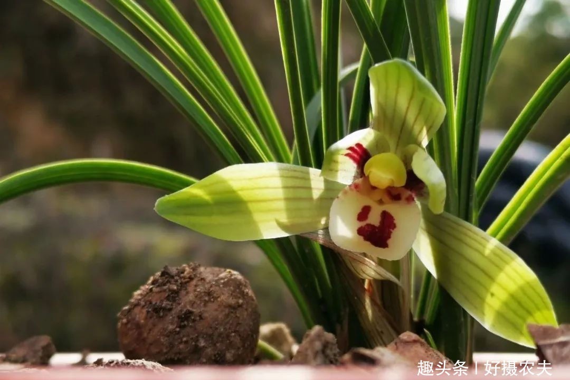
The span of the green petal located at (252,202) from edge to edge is 0.9 centimetres.
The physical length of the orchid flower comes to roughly 4.8 centimetres.
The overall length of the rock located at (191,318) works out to 2.0 centimetres.
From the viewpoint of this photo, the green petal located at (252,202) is 10.1 centimetres away.
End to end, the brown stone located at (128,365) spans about 1.0 centimetres.
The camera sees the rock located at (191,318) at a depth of 11.2 centimetres.
